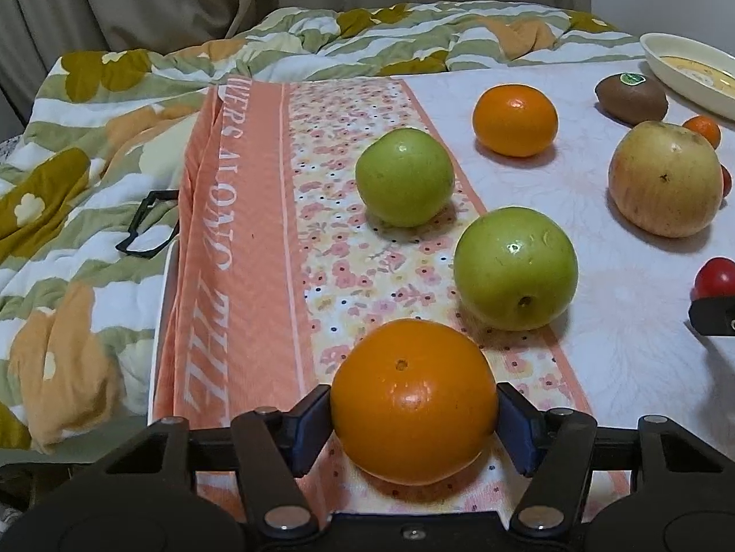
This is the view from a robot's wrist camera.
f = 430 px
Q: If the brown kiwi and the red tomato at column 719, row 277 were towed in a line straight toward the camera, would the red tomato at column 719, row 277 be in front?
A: Yes
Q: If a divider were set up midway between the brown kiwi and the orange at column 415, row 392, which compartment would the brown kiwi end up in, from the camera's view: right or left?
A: Right
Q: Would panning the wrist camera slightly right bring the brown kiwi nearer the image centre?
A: Yes
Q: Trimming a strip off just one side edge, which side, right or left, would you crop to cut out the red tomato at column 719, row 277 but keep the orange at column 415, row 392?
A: Right
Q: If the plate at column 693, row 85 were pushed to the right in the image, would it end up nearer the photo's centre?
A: No
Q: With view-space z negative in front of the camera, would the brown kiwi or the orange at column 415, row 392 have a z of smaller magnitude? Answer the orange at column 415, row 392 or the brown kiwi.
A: The orange
